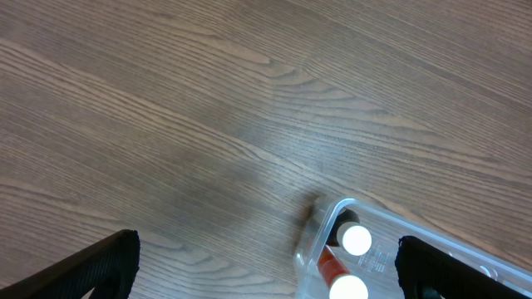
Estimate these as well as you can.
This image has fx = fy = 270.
**Question:** Could you tell me how far apart the container near (371, 266) and the white cap near (353, 235) really are, in inches?
**Answer:** 6.2

**Question:** I'm wondering whether the white cap near (353, 235) is less wide than 0.72 inches. True or false?
**Answer:** false

**Question:** When you look at this picture and think about how far things are from the camera, which would you say is nearer, the white cap near (353, 235) or the container near (371, 266)?
**Answer:** white cap

